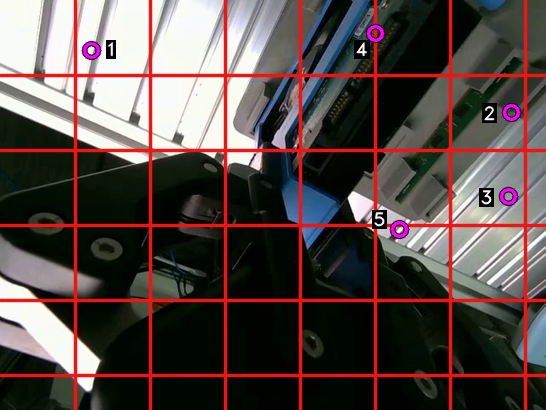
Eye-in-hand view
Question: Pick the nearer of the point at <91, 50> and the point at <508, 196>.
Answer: The point at <91, 50> is nearer.

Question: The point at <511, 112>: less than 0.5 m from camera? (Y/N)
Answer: Y

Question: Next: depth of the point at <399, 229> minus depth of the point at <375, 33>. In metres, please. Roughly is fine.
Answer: My estimate is 0.25 m.

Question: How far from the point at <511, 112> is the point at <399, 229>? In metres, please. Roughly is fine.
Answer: I'd say 0.14 m.

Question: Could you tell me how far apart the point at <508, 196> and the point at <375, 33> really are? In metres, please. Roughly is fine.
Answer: approx 0.30 m

